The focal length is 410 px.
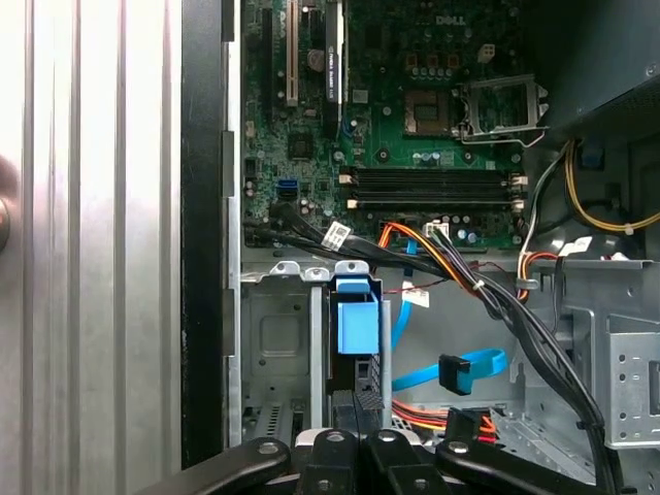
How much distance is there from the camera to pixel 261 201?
1.136 ft

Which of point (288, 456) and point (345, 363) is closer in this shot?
point (288, 456)

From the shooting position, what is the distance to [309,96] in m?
0.35

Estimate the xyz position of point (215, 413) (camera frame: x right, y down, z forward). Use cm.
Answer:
(-5.2, 7.5, 18.9)

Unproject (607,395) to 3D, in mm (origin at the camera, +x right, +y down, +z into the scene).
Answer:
(148, 76, 213)

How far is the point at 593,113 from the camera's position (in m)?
0.29

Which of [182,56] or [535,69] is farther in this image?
[535,69]

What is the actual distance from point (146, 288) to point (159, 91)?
0.18 meters

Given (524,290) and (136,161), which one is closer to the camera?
(524,290)

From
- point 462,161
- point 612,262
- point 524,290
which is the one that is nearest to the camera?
point 612,262

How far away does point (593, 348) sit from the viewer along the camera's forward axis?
0.27 meters

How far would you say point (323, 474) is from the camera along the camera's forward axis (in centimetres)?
8.9

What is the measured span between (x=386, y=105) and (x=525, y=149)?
0.441 feet

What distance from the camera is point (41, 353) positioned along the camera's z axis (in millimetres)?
354

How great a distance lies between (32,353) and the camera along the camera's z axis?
0.35 meters

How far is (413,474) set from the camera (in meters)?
0.09

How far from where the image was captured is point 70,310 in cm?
35.6

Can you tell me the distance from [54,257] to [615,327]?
434 mm

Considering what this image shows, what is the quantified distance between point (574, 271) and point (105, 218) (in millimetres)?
382

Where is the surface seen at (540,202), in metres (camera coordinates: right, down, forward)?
(0.187, -0.044, 0.357)

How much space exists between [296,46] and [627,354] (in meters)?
0.31

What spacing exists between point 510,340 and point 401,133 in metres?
0.21

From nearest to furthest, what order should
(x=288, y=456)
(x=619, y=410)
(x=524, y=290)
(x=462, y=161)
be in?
(x=288, y=456)
(x=619, y=410)
(x=524, y=290)
(x=462, y=161)
